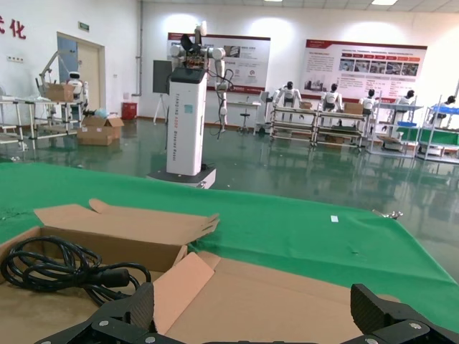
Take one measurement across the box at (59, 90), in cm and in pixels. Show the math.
Actual size ≈ 28.3 cm
Endpoints: (59, 101), (60, 84)
Size in pixels = √((60 - 59)² + (101 - 84)²) = 17 px
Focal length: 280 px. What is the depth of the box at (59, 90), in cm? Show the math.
Distance from the camera = focal length × actual size / size in pixels = 280 × 28.3 / 17 = 466.1 cm
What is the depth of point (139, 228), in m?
0.544
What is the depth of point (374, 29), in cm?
585.2
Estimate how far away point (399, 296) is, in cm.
43.7
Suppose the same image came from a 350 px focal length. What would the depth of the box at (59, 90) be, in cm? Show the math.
Distance from the camera = focal length × actual size / size in pixels = 350 × 28.3 / 17 = 582.6 cm
